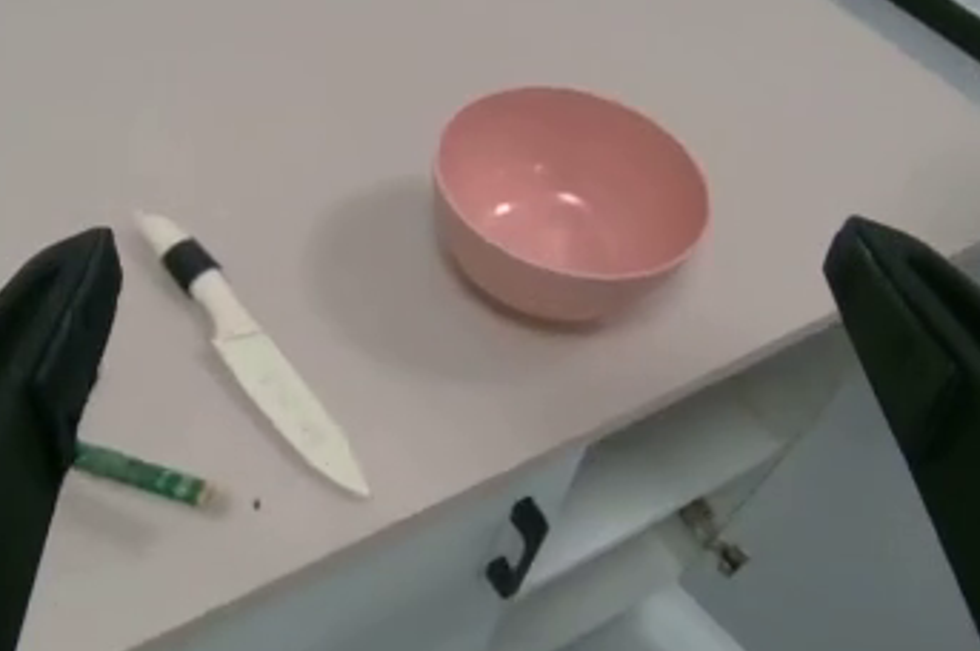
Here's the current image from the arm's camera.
Out of the pink bowl at [572, 195] and the white knife, which is closer in? the white knife
Planning a pinch grasp on the pink bowl at [572, 195]: how wide is it, in centimetres? Roughly is fine. 14 centimetres
From the camera, how far is the black utensil handle at [527, 518], in centimetres? Roughly is fine. 56 centimetres
